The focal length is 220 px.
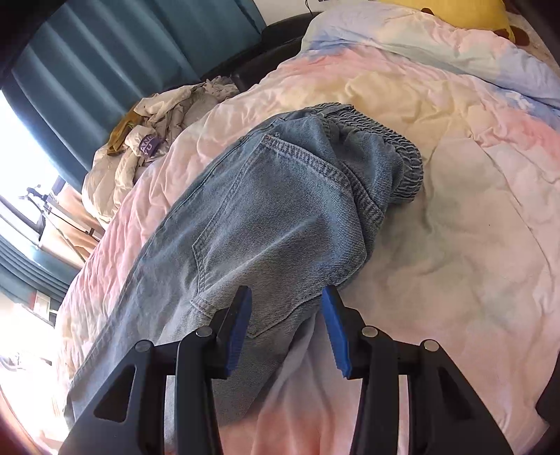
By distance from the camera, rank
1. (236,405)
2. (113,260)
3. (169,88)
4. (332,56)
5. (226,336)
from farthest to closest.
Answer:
(169,88)
(332,56)
(113,260)
(236,405)
(226,336)

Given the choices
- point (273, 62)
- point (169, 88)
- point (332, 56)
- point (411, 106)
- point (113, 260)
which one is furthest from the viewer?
point (169, 88)

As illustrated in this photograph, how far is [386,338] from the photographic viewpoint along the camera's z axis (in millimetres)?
69

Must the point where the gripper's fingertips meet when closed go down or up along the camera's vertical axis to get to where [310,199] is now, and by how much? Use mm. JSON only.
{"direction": "up", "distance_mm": 65}

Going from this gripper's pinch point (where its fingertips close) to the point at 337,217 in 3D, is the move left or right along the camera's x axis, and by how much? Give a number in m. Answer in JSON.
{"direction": "right", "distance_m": 0.035}

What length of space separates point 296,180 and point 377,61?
1.445 feet

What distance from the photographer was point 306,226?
6.39 inches

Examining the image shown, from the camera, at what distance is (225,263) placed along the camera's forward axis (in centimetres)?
18.4

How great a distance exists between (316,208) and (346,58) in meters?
0.485

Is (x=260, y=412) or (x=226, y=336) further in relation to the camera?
(x=260, y=412)

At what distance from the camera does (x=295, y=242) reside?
0.158 metres

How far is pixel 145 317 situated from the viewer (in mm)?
213

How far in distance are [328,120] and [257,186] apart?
95 millimetres

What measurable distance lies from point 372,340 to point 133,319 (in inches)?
11.64

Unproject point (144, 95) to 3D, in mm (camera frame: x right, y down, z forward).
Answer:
(-863, -855, 887)

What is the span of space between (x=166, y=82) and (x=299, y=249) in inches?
57.28

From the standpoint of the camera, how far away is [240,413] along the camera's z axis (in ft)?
0.398

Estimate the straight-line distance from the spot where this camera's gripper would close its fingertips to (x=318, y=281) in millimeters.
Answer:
25

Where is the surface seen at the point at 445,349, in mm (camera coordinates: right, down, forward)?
(127, 90, 115)

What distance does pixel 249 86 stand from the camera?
0.705m

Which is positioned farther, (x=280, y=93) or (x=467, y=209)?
(x=280, y=93)

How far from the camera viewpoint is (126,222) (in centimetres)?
37.3

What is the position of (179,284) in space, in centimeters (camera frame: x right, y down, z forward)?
(-11.2, 5.3, 20.5)

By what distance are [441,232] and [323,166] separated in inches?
5.29

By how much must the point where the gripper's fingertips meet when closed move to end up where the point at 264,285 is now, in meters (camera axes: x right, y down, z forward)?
(-0.016, 0.000, 0.024)

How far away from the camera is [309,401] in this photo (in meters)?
0.133
